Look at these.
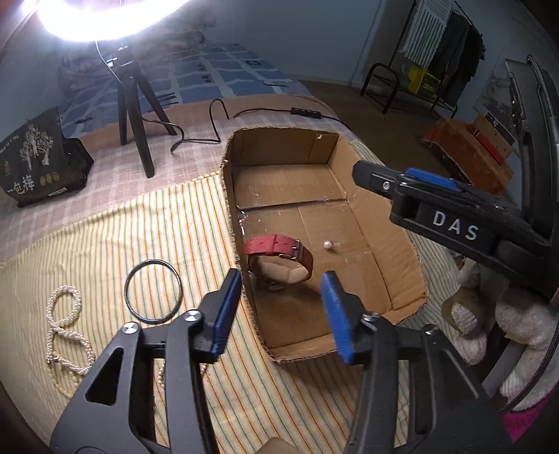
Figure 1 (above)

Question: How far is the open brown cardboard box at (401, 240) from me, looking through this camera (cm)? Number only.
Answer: 21.4

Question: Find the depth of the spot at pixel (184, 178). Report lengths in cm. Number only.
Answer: 28.2

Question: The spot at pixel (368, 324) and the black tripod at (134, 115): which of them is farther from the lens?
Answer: black tripod at (134, 115)

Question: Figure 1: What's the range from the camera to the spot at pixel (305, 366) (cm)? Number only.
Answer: 17.4

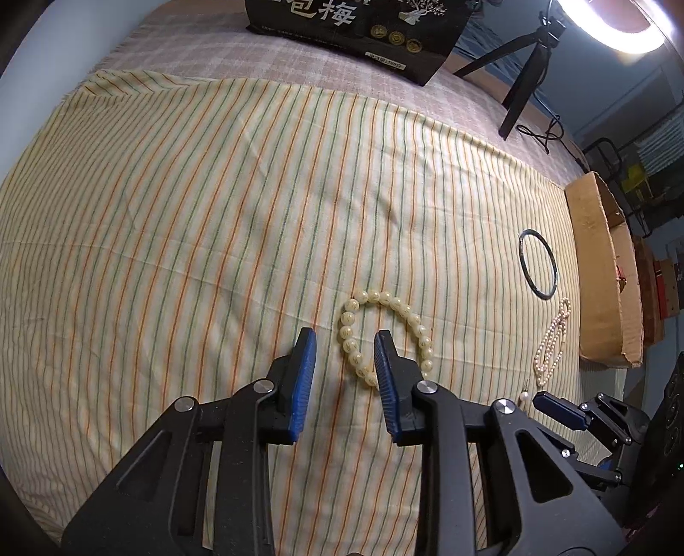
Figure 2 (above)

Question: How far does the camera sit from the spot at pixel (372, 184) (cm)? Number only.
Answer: 17.2

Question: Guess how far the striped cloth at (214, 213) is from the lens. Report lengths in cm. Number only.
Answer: 13.5

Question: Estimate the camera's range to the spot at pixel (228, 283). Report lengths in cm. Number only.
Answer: 12.8

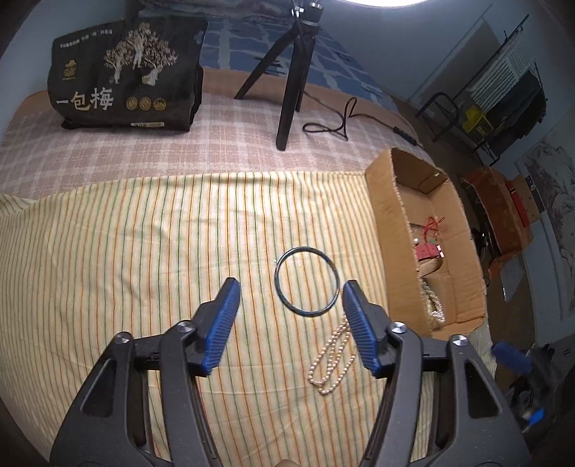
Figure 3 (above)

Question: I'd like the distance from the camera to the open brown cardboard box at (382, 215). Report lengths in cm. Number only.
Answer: 26.6

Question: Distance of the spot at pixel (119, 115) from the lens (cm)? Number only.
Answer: 18.8

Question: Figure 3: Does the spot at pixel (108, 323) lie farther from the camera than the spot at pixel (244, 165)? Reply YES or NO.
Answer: NO

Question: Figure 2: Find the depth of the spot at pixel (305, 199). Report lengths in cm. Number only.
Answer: 15.4

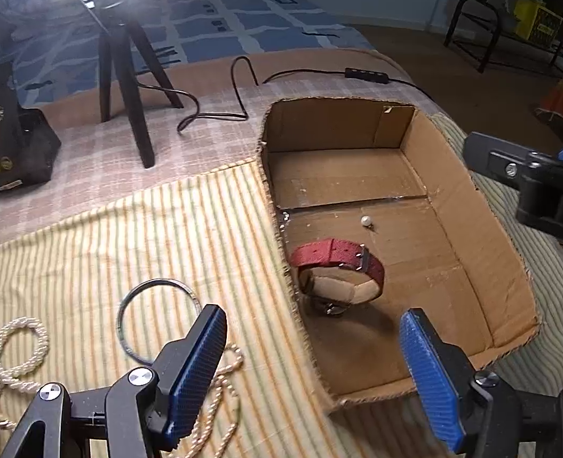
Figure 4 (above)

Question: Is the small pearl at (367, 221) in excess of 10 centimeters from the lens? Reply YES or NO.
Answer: YES

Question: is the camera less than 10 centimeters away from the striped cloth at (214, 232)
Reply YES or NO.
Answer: NO

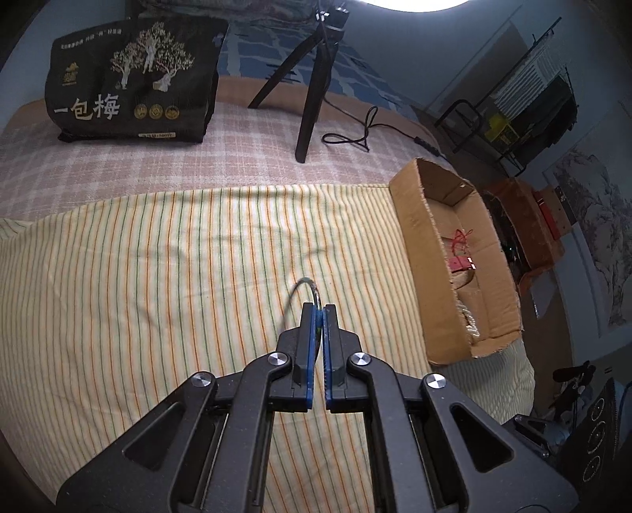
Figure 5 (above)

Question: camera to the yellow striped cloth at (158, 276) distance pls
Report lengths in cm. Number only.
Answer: 16.6

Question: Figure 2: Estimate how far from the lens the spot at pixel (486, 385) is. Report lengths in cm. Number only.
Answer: 15.5

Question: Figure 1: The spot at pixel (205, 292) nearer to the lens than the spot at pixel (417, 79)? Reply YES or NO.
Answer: YES

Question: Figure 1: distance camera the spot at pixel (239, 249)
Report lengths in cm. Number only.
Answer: 18.3

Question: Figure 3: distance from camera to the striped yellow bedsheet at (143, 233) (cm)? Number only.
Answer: 17.9

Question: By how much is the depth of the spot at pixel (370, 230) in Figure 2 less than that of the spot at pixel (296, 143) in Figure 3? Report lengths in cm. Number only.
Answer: 14.3

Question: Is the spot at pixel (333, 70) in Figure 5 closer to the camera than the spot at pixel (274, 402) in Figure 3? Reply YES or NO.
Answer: NO

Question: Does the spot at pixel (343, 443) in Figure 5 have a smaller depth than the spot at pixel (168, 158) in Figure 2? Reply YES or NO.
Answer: NO

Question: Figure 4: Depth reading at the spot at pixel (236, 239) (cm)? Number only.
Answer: 27.8

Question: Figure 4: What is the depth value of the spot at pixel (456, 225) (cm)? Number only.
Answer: 27.6

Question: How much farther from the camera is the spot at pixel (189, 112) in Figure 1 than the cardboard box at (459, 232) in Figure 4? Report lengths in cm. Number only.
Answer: 11.9

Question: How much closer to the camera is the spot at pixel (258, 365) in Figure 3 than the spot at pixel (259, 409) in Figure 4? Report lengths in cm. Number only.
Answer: 2.9

